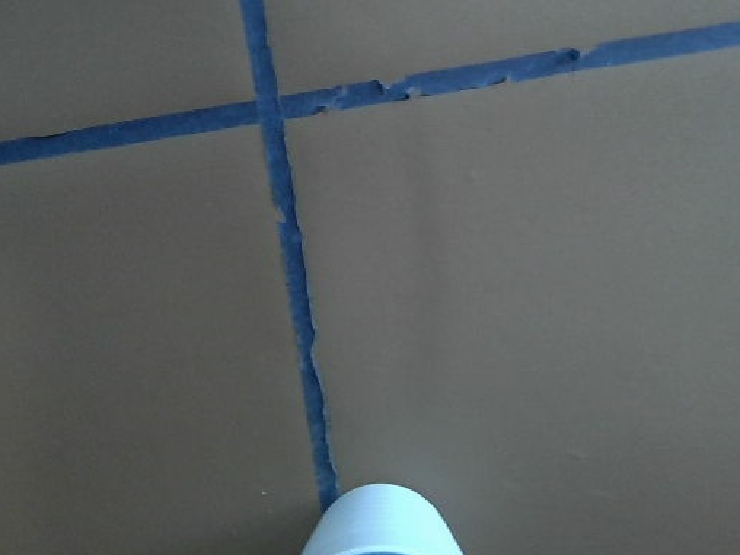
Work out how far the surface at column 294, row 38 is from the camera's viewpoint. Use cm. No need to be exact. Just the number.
28

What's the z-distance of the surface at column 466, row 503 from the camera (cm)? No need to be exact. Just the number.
29

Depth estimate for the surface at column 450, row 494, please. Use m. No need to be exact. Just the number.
0.29

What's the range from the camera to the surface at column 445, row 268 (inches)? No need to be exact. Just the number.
11

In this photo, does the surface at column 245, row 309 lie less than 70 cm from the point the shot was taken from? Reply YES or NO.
YES

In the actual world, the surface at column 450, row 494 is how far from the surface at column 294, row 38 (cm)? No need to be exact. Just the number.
20

